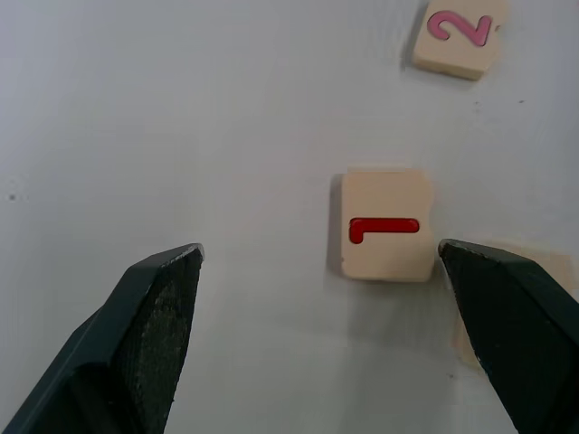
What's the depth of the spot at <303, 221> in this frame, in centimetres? 12.0 centimetres
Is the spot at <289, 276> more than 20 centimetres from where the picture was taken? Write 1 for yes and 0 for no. 0
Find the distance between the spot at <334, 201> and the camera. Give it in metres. 0.121 metres
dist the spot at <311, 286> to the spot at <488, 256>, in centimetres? 5.2 centimetres
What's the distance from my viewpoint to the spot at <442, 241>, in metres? 0.110 metres
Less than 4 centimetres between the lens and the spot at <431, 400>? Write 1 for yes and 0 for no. 0
